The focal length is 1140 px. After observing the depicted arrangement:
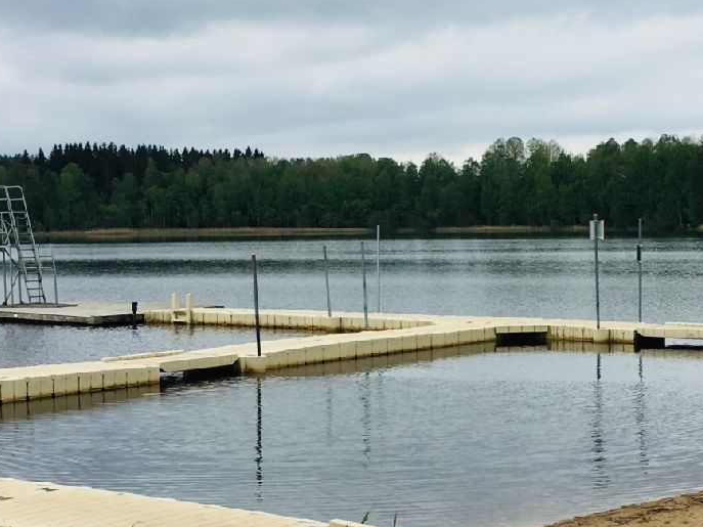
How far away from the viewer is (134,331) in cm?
3133

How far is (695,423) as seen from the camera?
601 inches

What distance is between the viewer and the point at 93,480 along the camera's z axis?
12786 mm

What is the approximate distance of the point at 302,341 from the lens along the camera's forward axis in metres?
23.6

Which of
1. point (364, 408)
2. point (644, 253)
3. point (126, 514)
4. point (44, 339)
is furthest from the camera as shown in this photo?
point (644, 253)

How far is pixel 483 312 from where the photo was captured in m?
36.7

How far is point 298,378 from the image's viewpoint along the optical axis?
2083 centimetres

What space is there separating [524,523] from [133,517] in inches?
134

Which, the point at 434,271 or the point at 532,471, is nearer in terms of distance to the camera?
the point at 532,471

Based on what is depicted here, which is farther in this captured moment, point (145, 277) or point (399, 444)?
point (145, 277)

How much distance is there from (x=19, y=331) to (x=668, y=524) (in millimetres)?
26583

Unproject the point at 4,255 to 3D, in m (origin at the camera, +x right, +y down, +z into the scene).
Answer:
(-11.57, -0.28, 39.21)

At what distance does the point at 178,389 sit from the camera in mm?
19836

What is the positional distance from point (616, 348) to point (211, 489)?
553 inches

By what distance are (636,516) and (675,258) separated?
6020 cm

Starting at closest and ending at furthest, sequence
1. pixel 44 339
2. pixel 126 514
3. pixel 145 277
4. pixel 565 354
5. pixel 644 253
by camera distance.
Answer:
pixel 126 514 < pixel 565 354 < pixel 44 339 < pixel 145 277 < pixel 644 253

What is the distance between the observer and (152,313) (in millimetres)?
33116

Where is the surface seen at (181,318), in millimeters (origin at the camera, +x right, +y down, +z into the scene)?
(-4704, 1536, 32279)

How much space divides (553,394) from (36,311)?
21.4 metres

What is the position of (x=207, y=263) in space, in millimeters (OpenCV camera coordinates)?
(-9729, -6, 78414)

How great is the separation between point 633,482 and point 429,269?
175ft

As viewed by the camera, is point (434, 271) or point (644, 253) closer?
point (434, 271)

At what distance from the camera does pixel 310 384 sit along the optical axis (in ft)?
65.7
